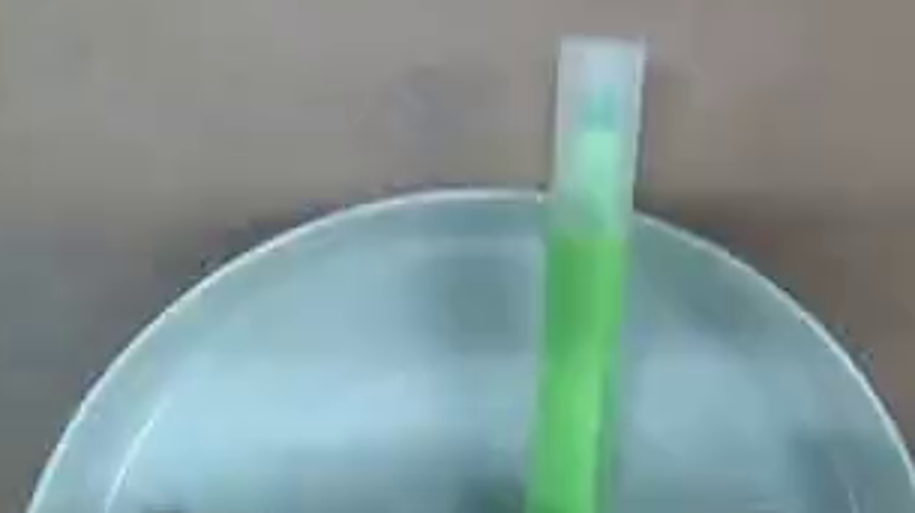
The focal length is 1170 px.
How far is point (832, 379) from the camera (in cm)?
23.3
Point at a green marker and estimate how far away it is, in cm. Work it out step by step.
Pixel: (580, 361)
Endpoints: (537, 366), (618, 372)
Apparent size = √((618 − 537)² + (372 − 366)²) = 81 px
Physical size ≈ 1.6 cm
Distance = focal length × physical size / apparent size = 1170 × 1.6 / 81 = 23.1 cm
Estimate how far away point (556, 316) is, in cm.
22.6
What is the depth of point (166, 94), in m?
0.23
